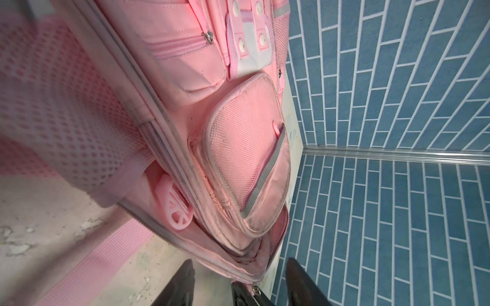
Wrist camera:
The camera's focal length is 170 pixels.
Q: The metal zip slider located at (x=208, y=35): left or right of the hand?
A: left
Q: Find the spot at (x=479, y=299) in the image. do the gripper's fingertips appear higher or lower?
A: higher
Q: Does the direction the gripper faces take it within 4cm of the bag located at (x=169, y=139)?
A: no
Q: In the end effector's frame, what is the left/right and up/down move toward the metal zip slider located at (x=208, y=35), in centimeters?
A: 2.5cm to the left / 11.8cm up
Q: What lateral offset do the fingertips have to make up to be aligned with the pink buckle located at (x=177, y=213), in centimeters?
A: 4.0cm to the left
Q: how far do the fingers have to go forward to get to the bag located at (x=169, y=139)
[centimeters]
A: about 3.9cm
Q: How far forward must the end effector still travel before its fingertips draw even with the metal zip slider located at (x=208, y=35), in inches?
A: about 5.2in
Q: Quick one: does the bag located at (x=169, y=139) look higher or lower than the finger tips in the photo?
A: higher
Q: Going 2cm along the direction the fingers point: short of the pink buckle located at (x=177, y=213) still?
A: yes
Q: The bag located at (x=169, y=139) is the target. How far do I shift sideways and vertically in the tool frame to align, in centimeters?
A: 4.1cm to the left / 5.5cm up
